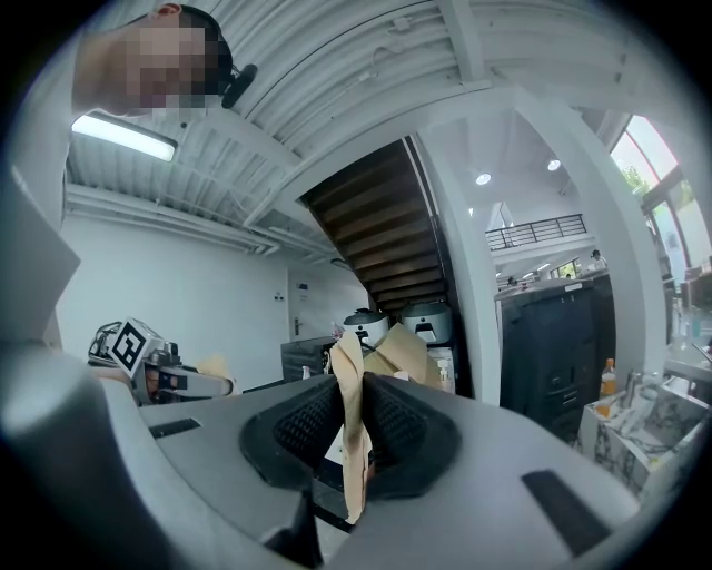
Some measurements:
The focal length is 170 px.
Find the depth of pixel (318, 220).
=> approx. 2.0 m
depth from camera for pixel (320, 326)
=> approx. 3.5 m
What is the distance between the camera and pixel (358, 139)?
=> approx. 1.1 m
